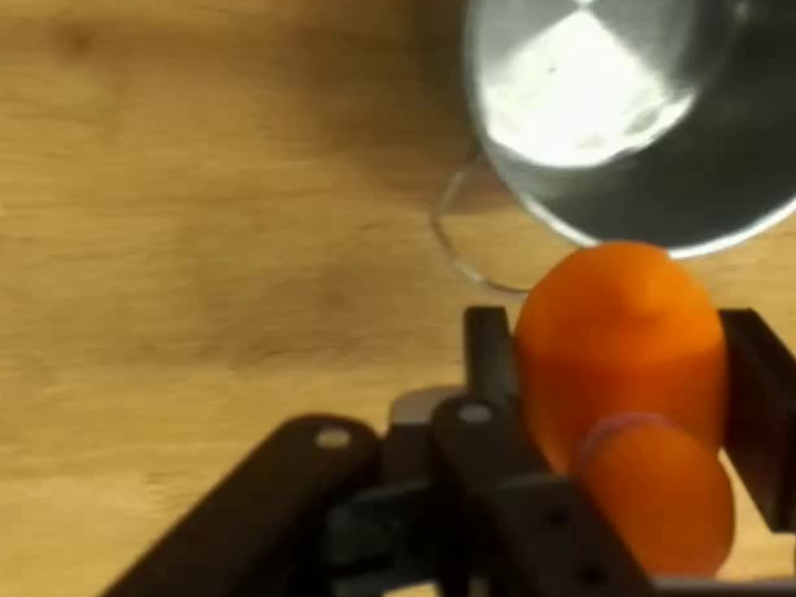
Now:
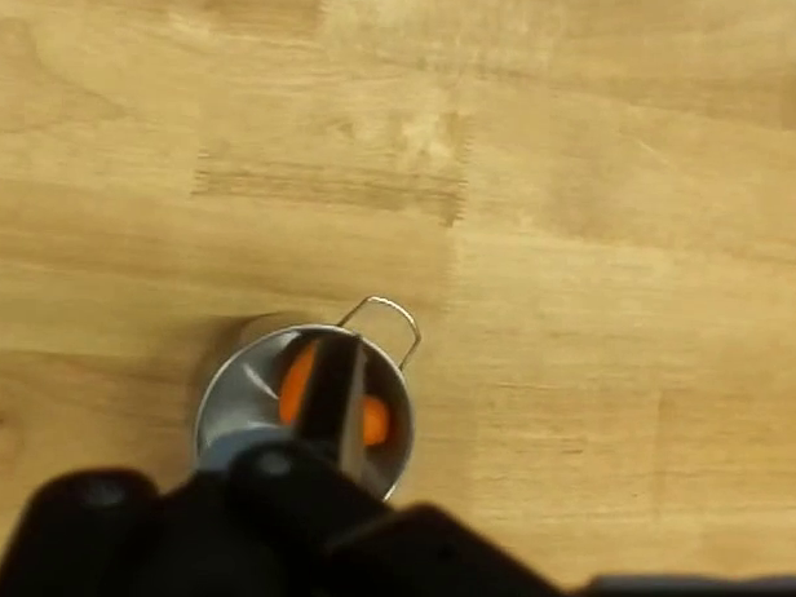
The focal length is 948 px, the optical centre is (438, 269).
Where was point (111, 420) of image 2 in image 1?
[279, 42]
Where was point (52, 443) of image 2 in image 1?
[177, 87]
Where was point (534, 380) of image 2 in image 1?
out of view
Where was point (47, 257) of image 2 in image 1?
out of view
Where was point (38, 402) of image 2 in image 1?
[142, 7]
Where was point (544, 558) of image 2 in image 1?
out of view
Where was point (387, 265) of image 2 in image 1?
out of view
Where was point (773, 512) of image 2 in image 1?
out of view
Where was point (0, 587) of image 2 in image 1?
on the gripper
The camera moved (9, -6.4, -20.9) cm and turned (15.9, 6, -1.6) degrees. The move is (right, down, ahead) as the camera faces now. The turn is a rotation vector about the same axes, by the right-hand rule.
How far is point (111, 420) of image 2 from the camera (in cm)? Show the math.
Same point in image 1: (279, 42)
Lens distortion: small
Without the rotation = (279, 42) rotated by (-15.9, -6, 1.6) degrees = (183, 302)
Disparity in y = 302 - 420 = -118 px
Pixels from centre = 302 - 269 = 33 px
Depth = (focal length * move down - pixels from centre * move ahead) / disparity = (948 * (-6.4) - 33 * (-20.9)) / (-118) = (-6067.2 - (-689.7)) / (-118) = -5377.5 / (-118) = 45.6 cm
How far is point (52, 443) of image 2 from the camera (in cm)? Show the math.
Same point in image 1: (177, 87)
Lens distortion: small
Without the rotation = (177, 87) rotated by (-15.9, -6, 1.6) degrees = (73, 342)
Disparity in y = 342 - 443 = -101 px
Pixels from centre = 342 - 269 = 73 px
Depth = (focal length * move down - pixels from centre * move ahead) / disparity = (948 * (-6.4) - 73 * (-20.9)) / (-101) = (-6067.2 - (-1525.7)) / (-101) = -4541.5 / (-101) = 45.0 cm
